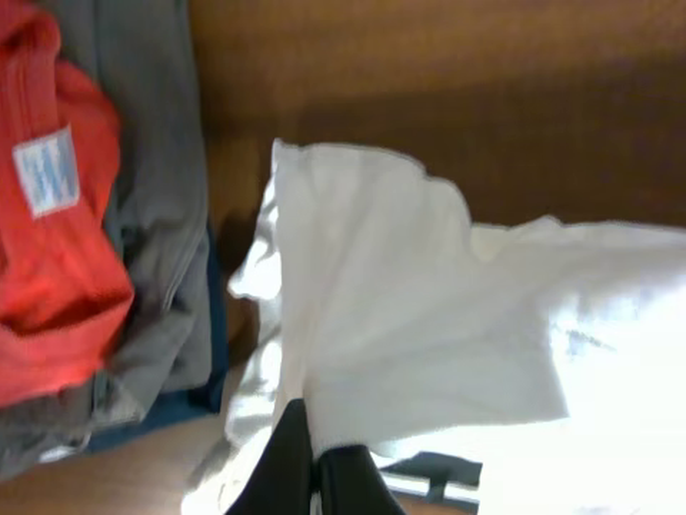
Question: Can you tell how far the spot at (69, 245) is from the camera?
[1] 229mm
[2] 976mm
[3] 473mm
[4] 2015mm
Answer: 1

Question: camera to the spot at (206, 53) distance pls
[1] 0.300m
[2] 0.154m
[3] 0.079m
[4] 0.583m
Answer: 1

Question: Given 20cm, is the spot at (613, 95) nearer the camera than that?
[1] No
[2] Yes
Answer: 1

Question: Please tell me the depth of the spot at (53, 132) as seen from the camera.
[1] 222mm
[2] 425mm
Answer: 1

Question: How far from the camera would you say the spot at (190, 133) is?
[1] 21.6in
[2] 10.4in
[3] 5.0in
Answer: 2

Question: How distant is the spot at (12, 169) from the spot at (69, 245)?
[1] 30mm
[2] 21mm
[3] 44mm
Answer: 3

